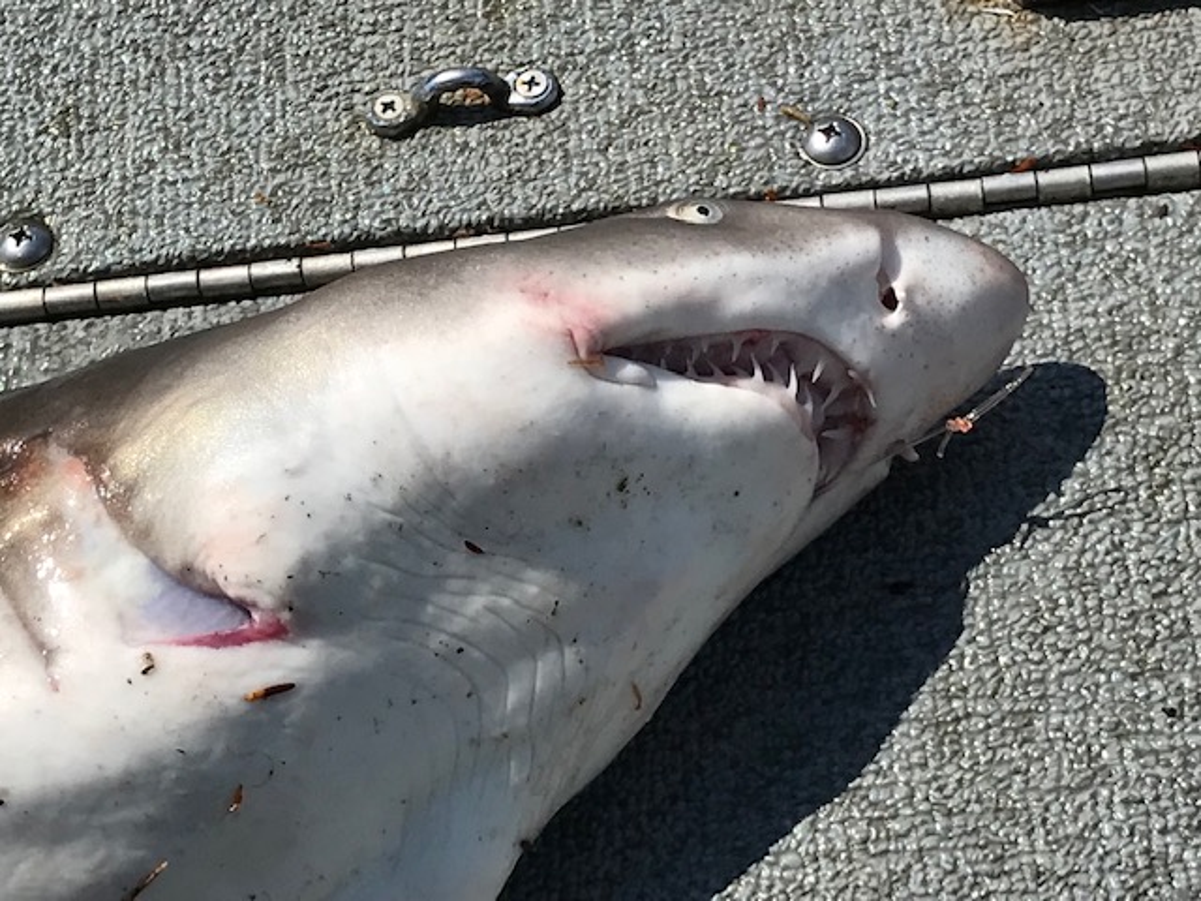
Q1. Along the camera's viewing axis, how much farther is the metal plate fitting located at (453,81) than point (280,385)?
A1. ~5.4 inches

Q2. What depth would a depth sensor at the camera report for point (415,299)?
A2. ~17.7 inches

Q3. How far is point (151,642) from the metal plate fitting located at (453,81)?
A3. ~8.1 inches

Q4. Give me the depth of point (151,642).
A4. ~16.7 inches

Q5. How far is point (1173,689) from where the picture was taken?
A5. ~19.4 inches

